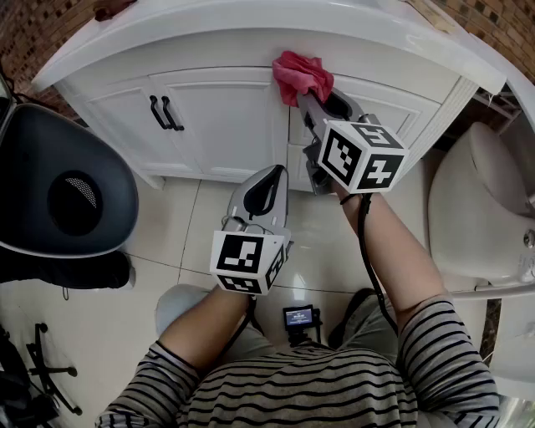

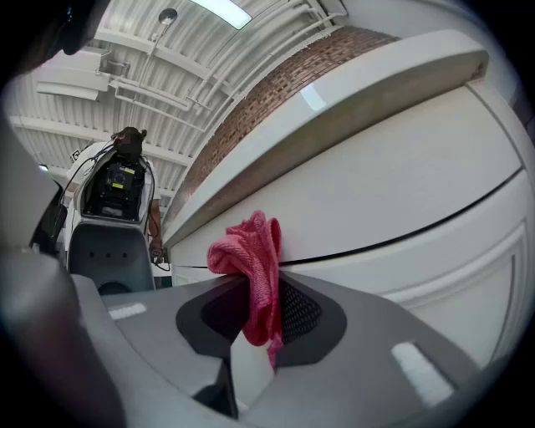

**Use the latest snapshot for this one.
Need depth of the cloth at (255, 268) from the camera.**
around 0.092 metres

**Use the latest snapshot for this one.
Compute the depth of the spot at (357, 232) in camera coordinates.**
around 0.088 metres

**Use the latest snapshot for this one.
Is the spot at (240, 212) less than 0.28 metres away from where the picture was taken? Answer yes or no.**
yes

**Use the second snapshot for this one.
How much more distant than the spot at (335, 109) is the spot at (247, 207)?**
around 0.106 metres

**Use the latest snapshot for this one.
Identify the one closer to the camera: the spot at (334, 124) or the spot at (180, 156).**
the spot at (334, 124)

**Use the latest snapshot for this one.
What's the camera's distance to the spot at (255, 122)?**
around 1.020 metres

